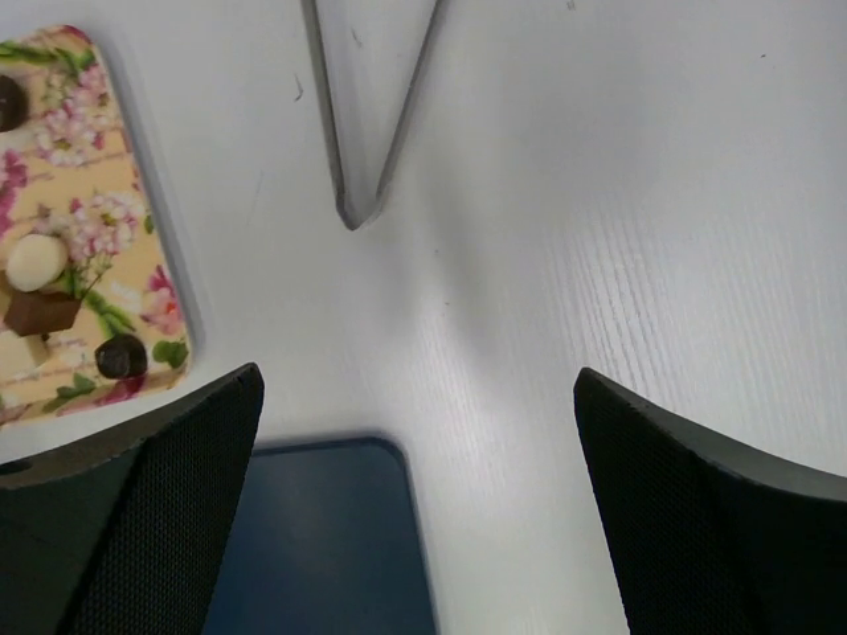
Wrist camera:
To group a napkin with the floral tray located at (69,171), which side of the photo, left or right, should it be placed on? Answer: Left.
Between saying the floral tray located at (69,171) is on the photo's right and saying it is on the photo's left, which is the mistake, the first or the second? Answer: The first.
